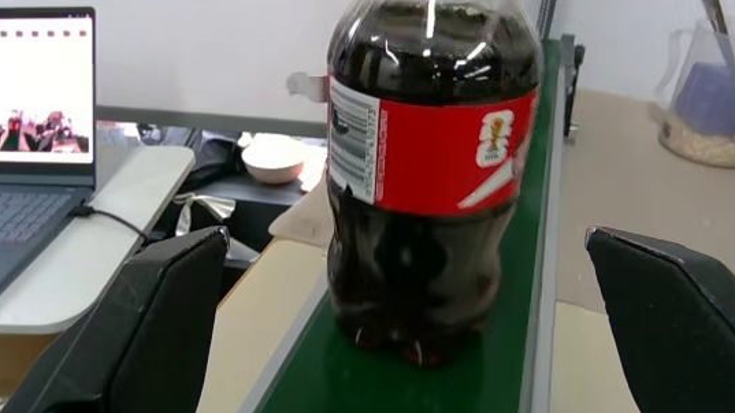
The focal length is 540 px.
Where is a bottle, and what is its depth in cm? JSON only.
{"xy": [437, 56], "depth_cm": 14.5}
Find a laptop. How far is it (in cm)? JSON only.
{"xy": [11, 70], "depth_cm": 67.6}
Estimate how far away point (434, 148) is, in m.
0.152
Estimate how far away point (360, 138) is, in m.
0.158
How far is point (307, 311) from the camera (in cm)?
19.4
